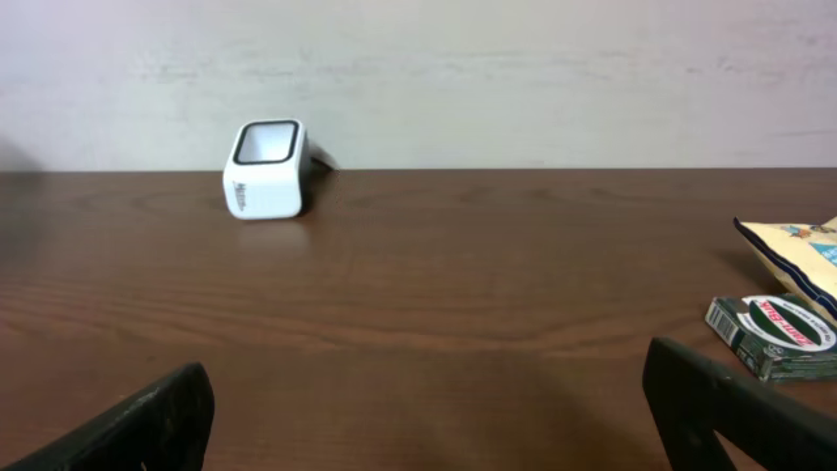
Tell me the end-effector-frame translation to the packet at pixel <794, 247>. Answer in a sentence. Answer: Move the gripper 0.299 m right, 0.077 m down and 0.228 m forward.
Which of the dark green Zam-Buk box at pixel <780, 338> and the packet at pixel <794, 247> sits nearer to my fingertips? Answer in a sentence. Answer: The dark green Zam-Buk box is the closer one.
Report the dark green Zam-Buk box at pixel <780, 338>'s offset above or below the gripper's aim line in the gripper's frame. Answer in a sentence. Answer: Move 0.111 m down.
